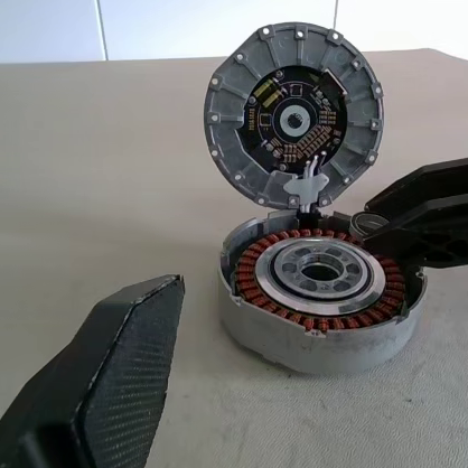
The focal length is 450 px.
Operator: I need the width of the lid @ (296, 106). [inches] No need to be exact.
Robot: 3
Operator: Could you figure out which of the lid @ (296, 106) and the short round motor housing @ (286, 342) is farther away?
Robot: lid
